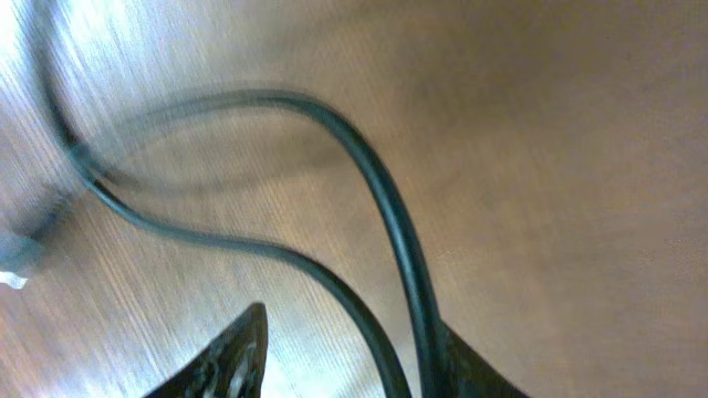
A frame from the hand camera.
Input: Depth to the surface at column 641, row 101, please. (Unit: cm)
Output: 15.0 centimeters
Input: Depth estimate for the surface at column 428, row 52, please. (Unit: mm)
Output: 154 millimeters
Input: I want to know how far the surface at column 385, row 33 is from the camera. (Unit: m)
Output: 0.155 meters
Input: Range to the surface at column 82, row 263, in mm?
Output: 176 millimeters
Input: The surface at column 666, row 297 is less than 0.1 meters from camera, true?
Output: no
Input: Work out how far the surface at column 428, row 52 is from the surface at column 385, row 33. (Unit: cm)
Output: 2.0 centimeters
